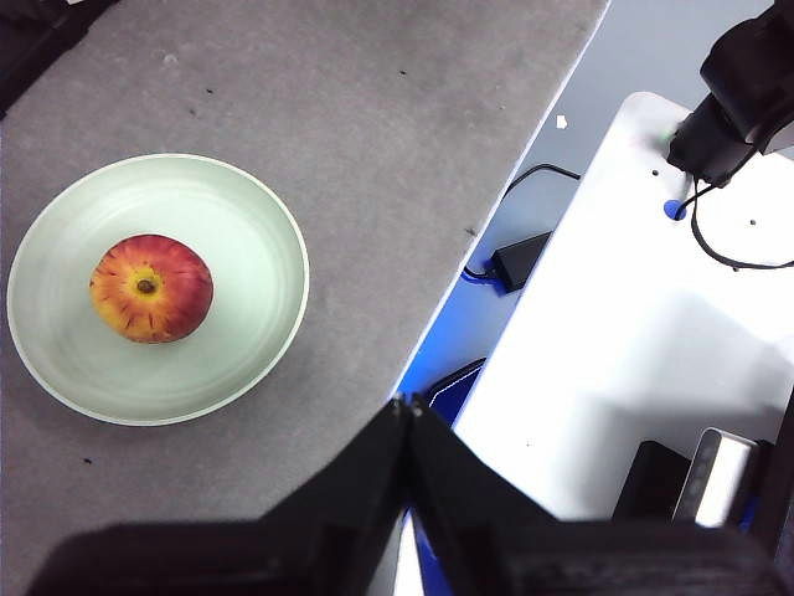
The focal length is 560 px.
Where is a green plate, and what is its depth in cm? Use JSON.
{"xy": [200, 201], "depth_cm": 43.2}
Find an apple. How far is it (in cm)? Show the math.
Pixel: (150, 288)
Endpoints: (128, 336), (175, 241)
Apparent span = √((175 − 128)² + (336 − 241)²) = 106 px
Real span ≈ 6.6 cm
Distance = focal length × real span / apparent span = 560 × 6.6 / 106 = 34.9 cm
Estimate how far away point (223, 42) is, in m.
0.488
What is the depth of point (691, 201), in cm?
47.9
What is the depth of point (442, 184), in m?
0.467
